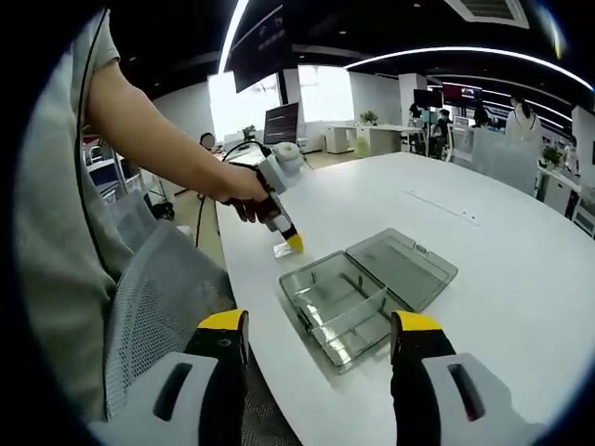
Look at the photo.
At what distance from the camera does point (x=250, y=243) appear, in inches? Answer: Approximately 17.8 in.
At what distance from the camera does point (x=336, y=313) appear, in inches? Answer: Approximately 10.6 in.
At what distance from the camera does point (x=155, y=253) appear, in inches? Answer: Approximately 8.7 in.
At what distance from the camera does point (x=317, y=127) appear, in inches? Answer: Approximately 182.0 in.
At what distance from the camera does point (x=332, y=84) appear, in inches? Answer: Approximately 166.9 in.
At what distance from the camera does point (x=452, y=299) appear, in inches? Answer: Approximately 9.5 in.
